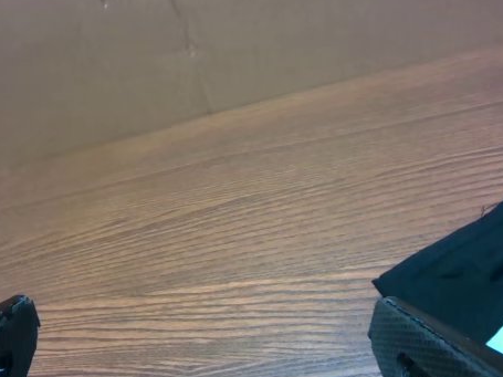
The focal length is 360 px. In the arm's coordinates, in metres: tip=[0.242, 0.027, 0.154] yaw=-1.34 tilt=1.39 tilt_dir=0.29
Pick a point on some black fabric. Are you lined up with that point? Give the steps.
Black fabric: pixel (468, 280)
Where the gripper would land if lowered straight down: below the image
Error right in the image ≈ 0.139 m
Error up in the image ≈ 0.104 m
Image right, in the arm's axes = (cos(yaw), sin(yaw)) = (cos(-1.34), sin(-1.34)) = (0.229, -0.973)
Image up, in the arm's axes = (-sin(yaw), cos(yaw)) = (0.973, 0.229)
Move = error right × image right + error up × image up = 0.139 × (0.229, -0.973) + 0.104 × (0.973, 0.229) = (0.133, -0.111) m
Target = tip + move = (0.242, 0.027) + (0.133, -0.111) = (0.375, -0.084) m
Length of the move = √(0.133² + (-0.111)²) = 0.173 m
Lined up (within 0.02 m)? 0.173 ≥ 0.02, so no
